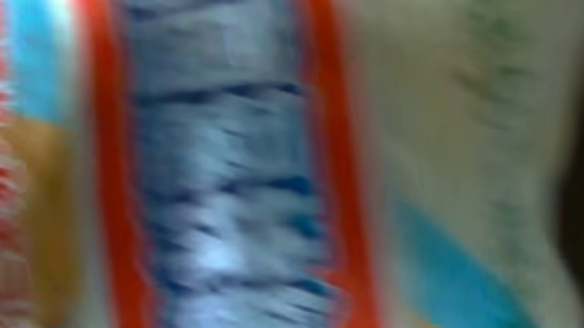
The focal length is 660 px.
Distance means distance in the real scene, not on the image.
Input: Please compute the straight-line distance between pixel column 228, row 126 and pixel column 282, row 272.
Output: 2.3 cm
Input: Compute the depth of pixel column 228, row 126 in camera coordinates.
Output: 9.6 cm
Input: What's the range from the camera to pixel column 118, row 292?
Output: 10.2 cm
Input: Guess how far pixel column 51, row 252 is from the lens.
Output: 10.3 cm
